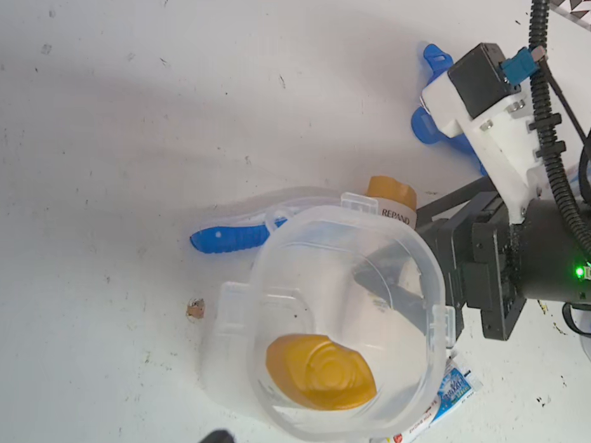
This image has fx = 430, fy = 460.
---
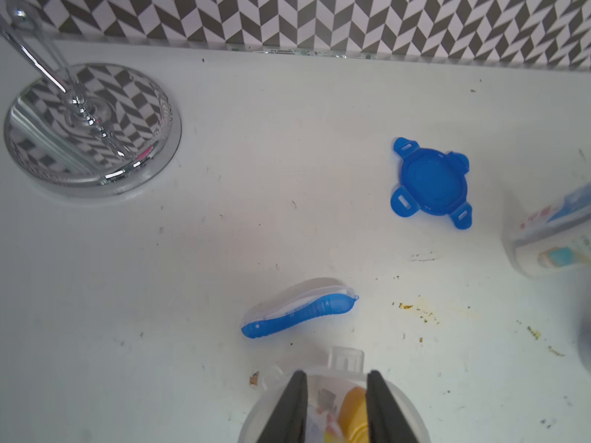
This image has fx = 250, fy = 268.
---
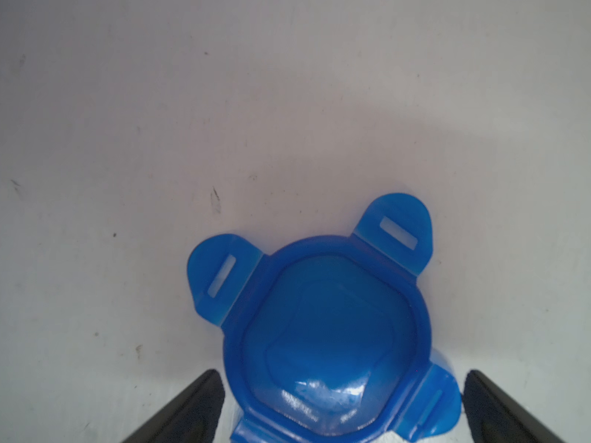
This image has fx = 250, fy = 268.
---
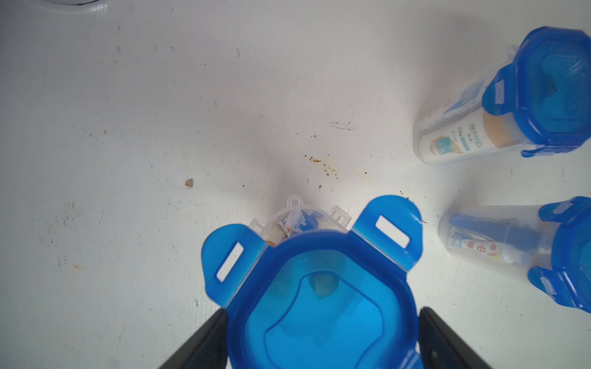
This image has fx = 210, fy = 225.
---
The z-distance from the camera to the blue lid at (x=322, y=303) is 9.0 cm.
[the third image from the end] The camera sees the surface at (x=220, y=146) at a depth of 30.8 cm.
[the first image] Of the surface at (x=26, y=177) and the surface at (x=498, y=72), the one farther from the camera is the surface at (x=26, y=177).
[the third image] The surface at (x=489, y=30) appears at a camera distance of 10.6 cm.
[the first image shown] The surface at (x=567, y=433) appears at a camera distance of 33.4 cm.
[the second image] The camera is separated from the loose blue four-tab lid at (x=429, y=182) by 28.8 cm.
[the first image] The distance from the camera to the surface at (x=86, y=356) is 26.0 cm.
